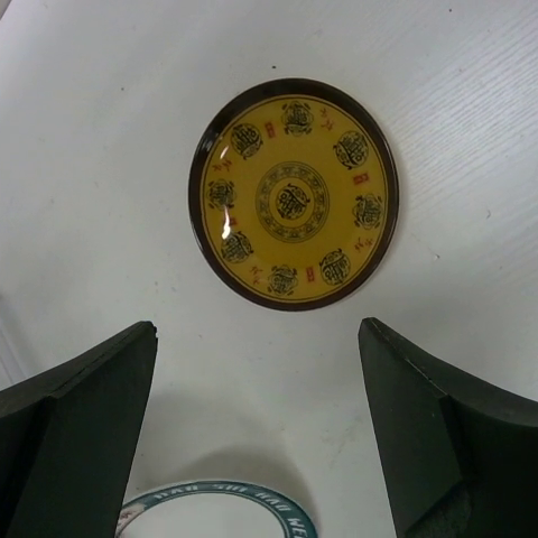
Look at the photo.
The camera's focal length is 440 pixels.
Q: Is the teal-lettered plate at (226, 509) left or right of the robot hand?
A: Left
Q: Is the yellow plate at (294, 191) left or right of the robot hand?
A: Right
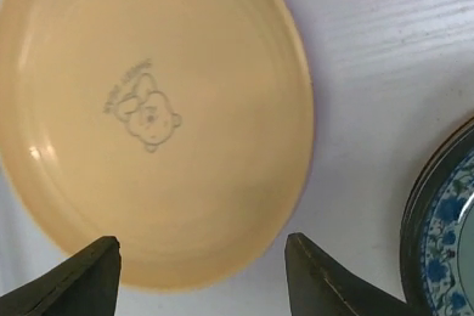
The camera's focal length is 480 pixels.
Q: Is the yellow plate at (150, 97) left or right of the robot hand?
A: Left
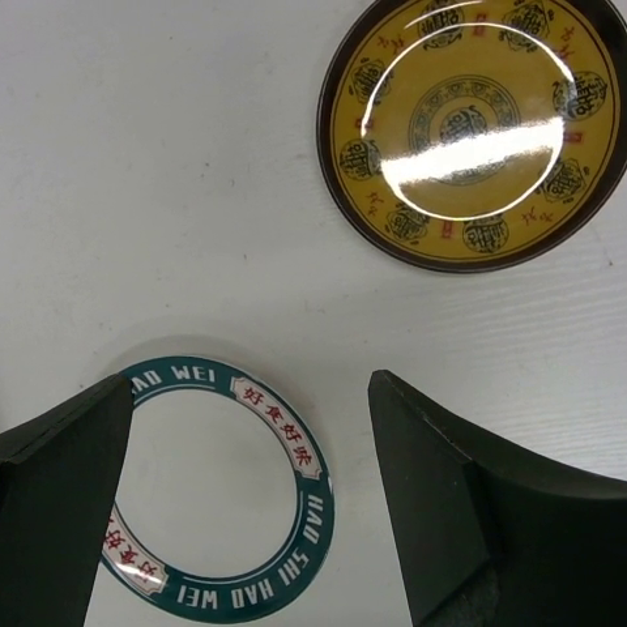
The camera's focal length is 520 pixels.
Q: Is the yellow plate at (478, 120) left or right of the robot hand?
A: Right
